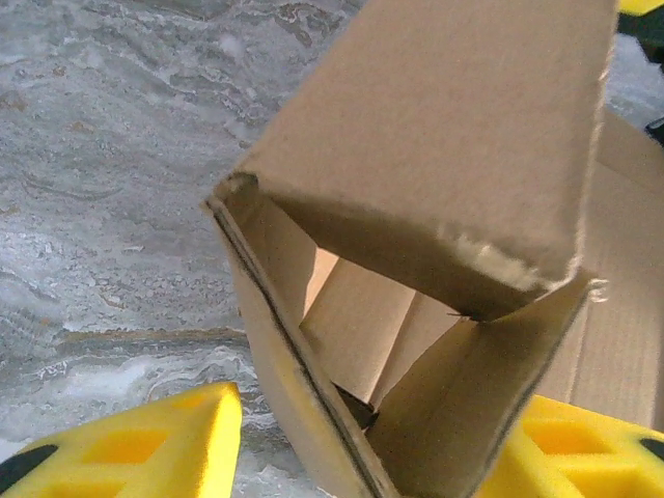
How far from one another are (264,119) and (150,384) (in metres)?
0.17

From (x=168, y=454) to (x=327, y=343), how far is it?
0.15 m

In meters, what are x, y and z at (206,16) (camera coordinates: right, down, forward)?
(-0.097, -0.174, 0.300)

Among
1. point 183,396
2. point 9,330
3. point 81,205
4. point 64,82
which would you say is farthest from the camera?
point 64,82

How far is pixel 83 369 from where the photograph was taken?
19.0 centimetres

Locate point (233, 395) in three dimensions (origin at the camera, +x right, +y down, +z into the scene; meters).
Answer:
(-0.023, 0.032, 0.089)

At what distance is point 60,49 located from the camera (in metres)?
0.26

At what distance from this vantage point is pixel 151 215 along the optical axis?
0.748ft

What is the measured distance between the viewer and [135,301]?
207mm

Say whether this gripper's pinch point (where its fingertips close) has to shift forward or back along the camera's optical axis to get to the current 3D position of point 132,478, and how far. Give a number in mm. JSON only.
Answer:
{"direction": "back", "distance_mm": 37}

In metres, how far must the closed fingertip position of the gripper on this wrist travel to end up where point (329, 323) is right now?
0.12

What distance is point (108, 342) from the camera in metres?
0.20

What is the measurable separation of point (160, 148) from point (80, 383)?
5.41 inches

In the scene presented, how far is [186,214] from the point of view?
0.23 m

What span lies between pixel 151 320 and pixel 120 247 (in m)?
0.04

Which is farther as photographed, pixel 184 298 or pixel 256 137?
pixel 256 137

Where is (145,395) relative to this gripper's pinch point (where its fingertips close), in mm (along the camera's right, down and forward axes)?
(-92, 34, 98)

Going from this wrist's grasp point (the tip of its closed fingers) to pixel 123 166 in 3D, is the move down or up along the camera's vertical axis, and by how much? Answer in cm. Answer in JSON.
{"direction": "up", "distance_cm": 8.4}

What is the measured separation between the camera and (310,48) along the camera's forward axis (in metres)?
0.31

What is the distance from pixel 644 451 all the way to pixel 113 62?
0.32 m

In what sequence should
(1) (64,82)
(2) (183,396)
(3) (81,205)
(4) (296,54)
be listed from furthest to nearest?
(4) (296,54) > (1) (64,82) > (3) (81,205) > (2) (183,396)

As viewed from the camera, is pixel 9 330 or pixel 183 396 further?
pixel 9 330

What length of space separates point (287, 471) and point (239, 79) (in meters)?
0.24

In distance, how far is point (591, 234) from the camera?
0.28 meters

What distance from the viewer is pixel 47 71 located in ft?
0.83

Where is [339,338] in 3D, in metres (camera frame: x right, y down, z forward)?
(0.001, 0.046, 0.212)

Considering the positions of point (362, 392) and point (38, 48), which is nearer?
point (362, 392)
